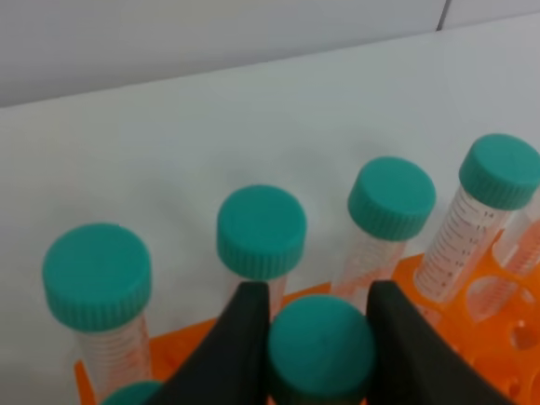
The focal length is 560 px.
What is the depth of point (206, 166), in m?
0.313
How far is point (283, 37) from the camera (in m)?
0.380
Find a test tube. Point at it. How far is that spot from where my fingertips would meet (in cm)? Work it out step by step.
Where the fingertips would meet: at (318, 322), depth ≈ 12.4 cm
Test tube: at (321, 347), depth ≈ 10.3 cm
Ahead = object depth − fingertip depth = 10.3 − 12.4 = -2.1 cm
Right of the fingertips ≈ 0.0 cm
Down from the fingertips ≈ -0.1 cm
Distance = √(ahead² + right² + down²) = √((-2.1)² + 0.0² + (-0.1)²) = 2.1 cm
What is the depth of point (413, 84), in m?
0.402
